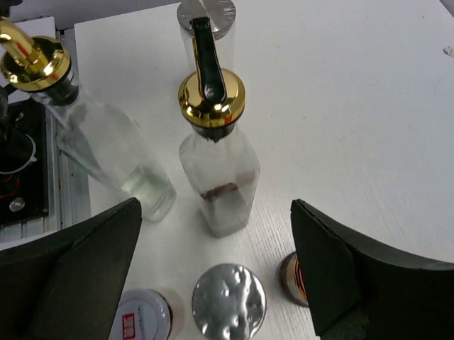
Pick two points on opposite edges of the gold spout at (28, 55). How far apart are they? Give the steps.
Physical size ≈ 3.0 cm
Edges: (16, 87), (37, 36)
Size in the image = √((37 − 16)² + (87 − 36)²) = 55 px
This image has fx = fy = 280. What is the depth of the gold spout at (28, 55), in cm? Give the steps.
Distance from the camera = focal length × physical size ÷ size in the image = 280 × 3.0 ÷ 55 = 15.3 cm
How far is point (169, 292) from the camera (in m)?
0.347
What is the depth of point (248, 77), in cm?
47.2
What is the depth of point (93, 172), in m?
0.225
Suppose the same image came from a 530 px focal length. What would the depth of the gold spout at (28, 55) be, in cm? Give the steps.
Distance from the camera = focal length × physical size ÷ size in the image = 530 × 3.0 ÷ 55 = 28.9 cm
